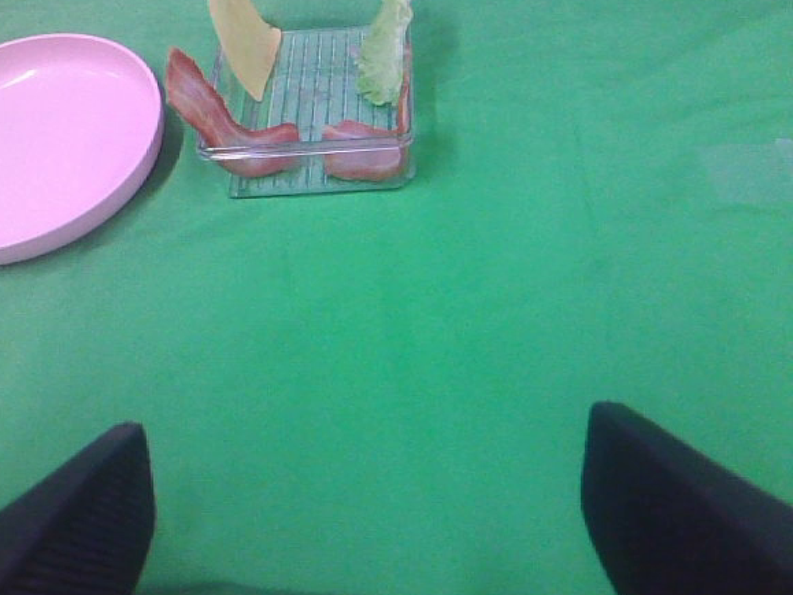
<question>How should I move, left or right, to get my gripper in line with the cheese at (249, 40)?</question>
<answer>Left</answer>
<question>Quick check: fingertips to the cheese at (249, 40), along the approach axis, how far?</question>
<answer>0.427m</answer>
